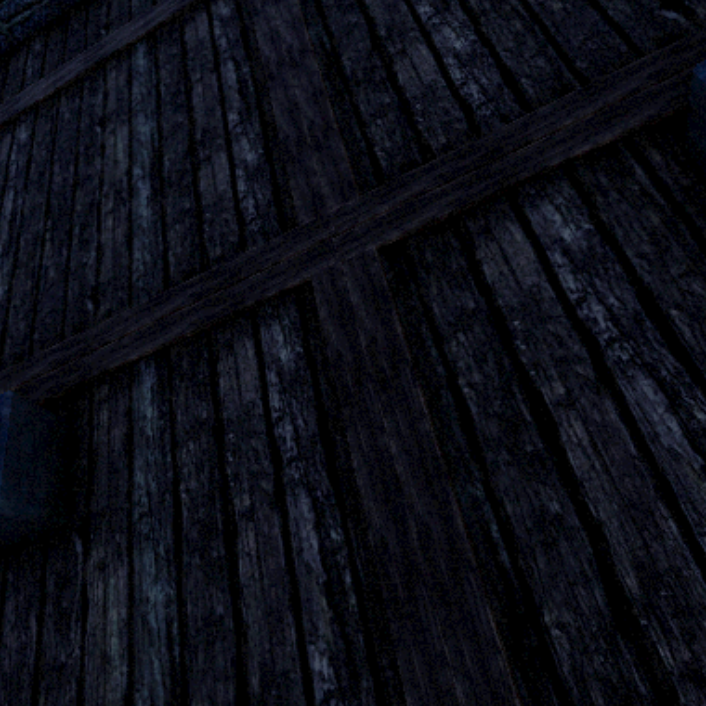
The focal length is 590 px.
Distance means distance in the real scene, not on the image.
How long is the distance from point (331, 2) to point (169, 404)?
267 centimetres

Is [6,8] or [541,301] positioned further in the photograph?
[6,8]

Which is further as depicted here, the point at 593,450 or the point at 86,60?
the point at 86,60

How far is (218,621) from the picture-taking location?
6.55 ft

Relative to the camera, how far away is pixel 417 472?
1.98m

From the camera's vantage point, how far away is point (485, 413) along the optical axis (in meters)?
2.03

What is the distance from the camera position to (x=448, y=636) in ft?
5.53

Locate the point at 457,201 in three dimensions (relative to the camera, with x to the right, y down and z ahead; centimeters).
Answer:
(42, -61, 252)

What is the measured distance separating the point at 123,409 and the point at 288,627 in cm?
134

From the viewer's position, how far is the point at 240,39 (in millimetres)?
3970

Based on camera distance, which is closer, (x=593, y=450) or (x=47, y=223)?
(x=593, y=450)

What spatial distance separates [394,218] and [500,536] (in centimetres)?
141

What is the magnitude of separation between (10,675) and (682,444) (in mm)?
2561

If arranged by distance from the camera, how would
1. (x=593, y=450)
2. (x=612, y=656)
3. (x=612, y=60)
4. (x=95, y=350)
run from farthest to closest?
(x=95, y=350), (x=612, y=60), (x=593, y=450), (x=612, y=656)

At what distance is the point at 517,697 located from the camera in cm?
155

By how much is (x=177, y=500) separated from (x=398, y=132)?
196cm

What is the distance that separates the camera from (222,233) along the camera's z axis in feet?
10.0

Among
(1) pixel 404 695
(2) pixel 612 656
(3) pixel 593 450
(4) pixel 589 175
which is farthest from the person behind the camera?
(4) pixel 589 175

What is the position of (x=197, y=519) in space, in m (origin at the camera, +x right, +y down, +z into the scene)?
(-0.61, 0.65, 2.24)

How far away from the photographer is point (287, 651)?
1.86m

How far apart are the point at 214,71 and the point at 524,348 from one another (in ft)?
9.64

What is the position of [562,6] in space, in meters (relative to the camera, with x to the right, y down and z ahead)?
(0.95, -1.57, 2.92)

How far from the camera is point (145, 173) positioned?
3.62 meters
